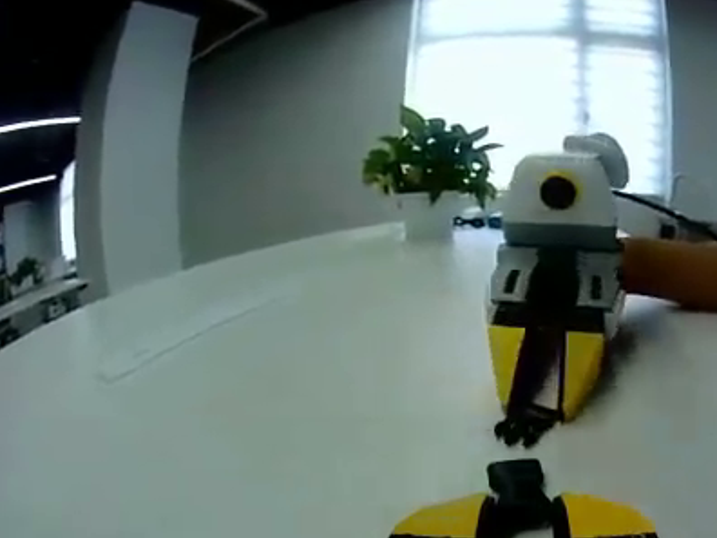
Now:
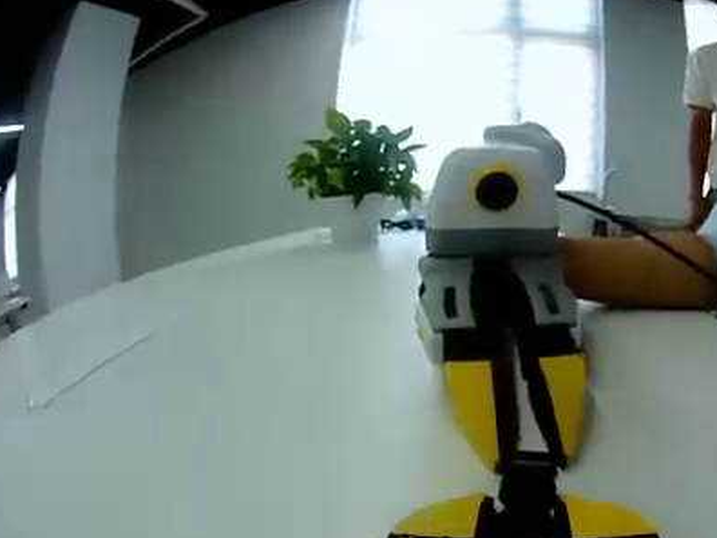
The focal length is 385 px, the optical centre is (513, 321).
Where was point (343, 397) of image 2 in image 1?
[437, 376]
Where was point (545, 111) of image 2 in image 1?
[611, 113]
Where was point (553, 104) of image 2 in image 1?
[618, 106]
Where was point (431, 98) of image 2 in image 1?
[500, 99]
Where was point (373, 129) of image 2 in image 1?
[448, 128]
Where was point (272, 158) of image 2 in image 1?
[343, 154]
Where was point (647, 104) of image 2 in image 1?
[713, 108]
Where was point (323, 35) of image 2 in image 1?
[388, 35]
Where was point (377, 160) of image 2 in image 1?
[452, 158]
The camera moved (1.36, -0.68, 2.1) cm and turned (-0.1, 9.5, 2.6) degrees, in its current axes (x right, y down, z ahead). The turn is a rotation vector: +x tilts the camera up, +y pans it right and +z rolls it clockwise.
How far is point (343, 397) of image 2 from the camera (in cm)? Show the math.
In image 1: (437, 376)
Lens distortion: too large to triangulate
Depth ~ 19.4 cm
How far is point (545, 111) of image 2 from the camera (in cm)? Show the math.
In image 1: (611, 113)
Lens distortion: too large to triangulate
Depth ~ 224.4 cm
